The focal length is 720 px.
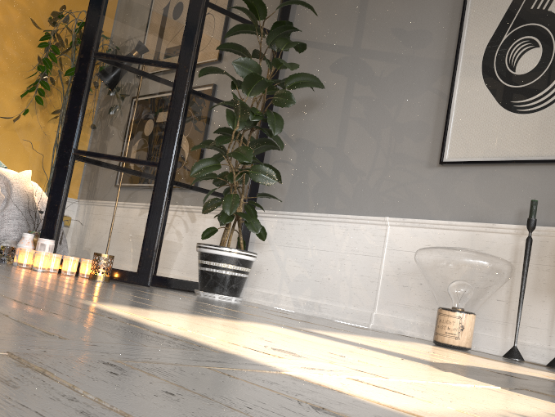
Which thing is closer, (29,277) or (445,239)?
(29,277)

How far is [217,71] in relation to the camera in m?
4.03

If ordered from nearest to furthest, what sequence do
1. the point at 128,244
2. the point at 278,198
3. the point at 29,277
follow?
the point at 29,277 → the point at 128,244 → the point at 278,198

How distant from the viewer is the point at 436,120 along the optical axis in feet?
12.5

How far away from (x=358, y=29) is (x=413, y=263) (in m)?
1.54

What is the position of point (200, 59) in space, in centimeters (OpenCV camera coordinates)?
(-48, -93, 450)

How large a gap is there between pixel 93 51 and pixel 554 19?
7.84 ft

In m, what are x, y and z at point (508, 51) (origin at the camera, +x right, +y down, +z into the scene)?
(1.13, -0.77, 3.53)

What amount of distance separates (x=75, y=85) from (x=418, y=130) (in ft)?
6.20

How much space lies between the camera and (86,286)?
293cm

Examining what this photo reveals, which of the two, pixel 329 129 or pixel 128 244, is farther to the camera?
pixel 329 129

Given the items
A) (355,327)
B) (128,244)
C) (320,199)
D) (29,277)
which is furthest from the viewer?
(320,199)

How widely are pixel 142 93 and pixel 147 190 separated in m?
0.53

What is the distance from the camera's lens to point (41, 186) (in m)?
6.59

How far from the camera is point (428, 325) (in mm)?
3579

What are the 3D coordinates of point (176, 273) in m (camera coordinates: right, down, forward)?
(-0.62, 0.40, 4.44)

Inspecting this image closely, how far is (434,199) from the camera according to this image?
147 inches

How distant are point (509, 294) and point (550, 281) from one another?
8.0 inches

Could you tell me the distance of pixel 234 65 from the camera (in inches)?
151

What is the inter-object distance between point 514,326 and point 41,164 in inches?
186

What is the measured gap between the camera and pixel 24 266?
12.0 ft

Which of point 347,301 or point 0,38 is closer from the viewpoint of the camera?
point 347,301

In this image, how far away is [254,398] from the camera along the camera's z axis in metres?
0.92
